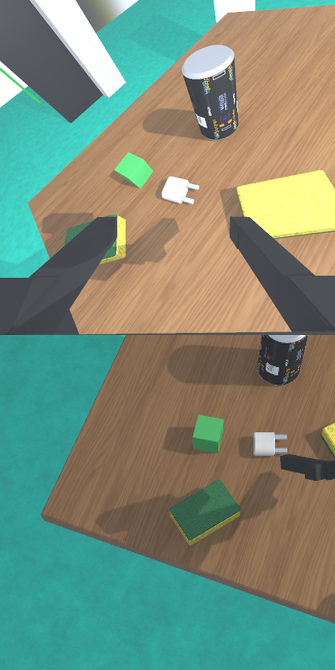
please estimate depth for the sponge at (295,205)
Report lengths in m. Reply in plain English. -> The depth of the sponge at (295,205) is 0.181 meters.
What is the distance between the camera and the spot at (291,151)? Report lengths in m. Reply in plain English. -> Seen from the camera, the spot at (291,151) lies at a depth of 0.238 meters.
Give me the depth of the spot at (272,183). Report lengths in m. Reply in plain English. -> Looking through the camera, the spot at (272,183) is about 0.201 meters away.
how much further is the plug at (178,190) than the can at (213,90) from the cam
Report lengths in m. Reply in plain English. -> The plug at (178,190) is more remote from the camera than the can at (213,90) by 0.035 meters.
